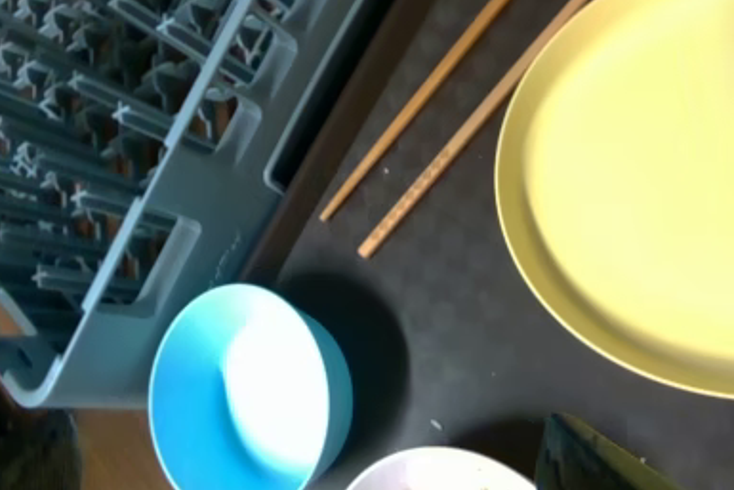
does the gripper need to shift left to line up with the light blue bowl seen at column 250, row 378 Yes
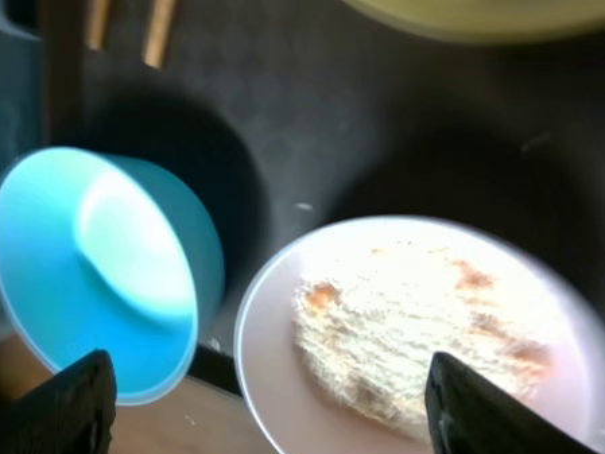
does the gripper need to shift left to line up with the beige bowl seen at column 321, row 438 No
